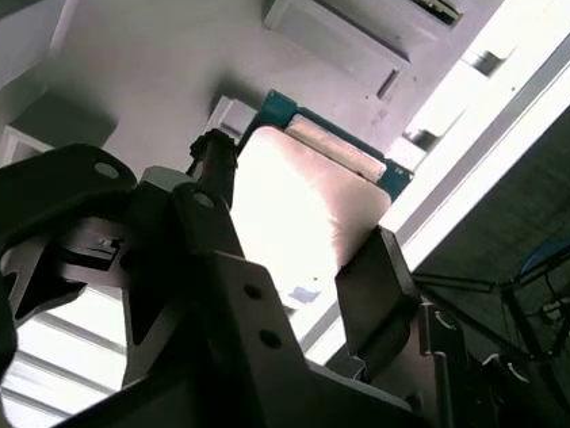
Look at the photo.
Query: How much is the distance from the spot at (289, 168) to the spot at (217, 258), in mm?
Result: 54 mm
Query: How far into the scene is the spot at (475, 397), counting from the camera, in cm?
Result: 9.5 cm
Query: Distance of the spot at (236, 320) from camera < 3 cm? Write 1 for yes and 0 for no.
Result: 0
